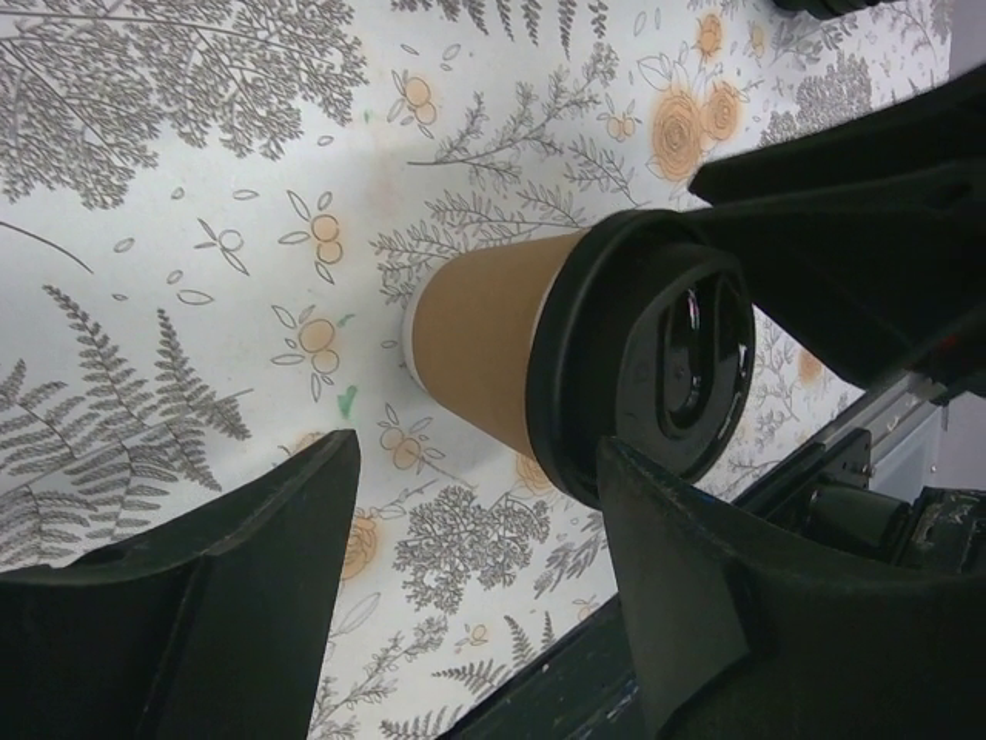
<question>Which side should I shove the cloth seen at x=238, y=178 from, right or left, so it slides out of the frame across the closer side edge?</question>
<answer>right</answer>
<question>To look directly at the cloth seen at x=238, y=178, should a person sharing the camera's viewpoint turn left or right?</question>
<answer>left</answer>
